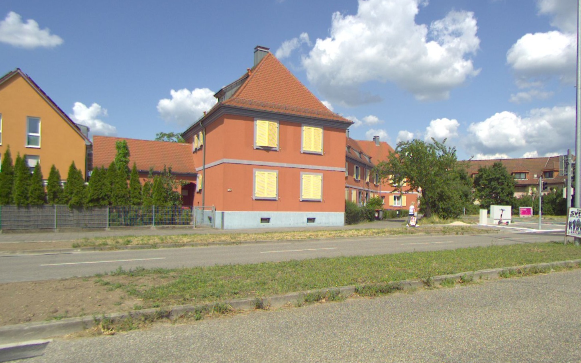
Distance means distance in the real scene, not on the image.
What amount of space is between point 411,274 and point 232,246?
27.9 ft

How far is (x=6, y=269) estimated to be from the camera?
8891 mm

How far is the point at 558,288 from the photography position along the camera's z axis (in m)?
6.45

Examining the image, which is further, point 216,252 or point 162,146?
point 162,146

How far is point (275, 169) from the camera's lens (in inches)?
889

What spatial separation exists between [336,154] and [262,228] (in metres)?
7.07

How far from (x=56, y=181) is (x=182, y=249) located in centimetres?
959

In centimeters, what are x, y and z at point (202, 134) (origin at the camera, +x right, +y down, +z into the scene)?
(-549, -282, 2488)

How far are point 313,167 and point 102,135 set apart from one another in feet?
46.6

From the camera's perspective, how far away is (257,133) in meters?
22.0

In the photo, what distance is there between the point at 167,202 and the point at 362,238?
427 inches

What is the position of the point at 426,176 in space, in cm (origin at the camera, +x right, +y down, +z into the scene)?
(1040, -36, 2962)

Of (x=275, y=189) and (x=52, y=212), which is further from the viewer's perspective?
(x=275, y=189)

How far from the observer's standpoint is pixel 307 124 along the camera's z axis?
2355cm

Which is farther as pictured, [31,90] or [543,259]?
[31,90]

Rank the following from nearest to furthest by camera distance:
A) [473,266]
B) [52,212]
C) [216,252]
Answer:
[473,266] < [216,252] < [52,212]

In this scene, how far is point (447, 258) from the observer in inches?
340

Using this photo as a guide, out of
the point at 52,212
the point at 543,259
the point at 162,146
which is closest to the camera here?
the point at 543,259

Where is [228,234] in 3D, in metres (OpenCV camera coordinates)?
(-2.63, 2.16, 16.74)

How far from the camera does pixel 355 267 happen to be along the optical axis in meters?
7.61

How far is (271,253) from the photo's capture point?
1144 centimetres

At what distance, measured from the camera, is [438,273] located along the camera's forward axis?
710cm

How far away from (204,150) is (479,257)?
61.7 ft
